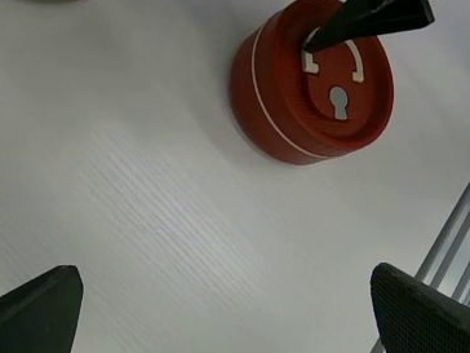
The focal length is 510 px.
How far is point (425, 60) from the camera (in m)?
0.515
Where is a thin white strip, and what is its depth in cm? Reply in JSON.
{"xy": [270, 120], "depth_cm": 35.4}
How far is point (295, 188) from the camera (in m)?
0.405
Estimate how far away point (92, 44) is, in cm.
33.5
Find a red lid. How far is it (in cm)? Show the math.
Position in the image: (307, 107)
Opposite edges: (256, 31), (369, 143)
Span in pixels = √((369 - 256)² + (143 - 31)²) = 159 px
Physical span ≈ 11.4 cm
Depth = focal length · physical span / span in pixels = 510 · 11.4 / 159 = 36.6 cm
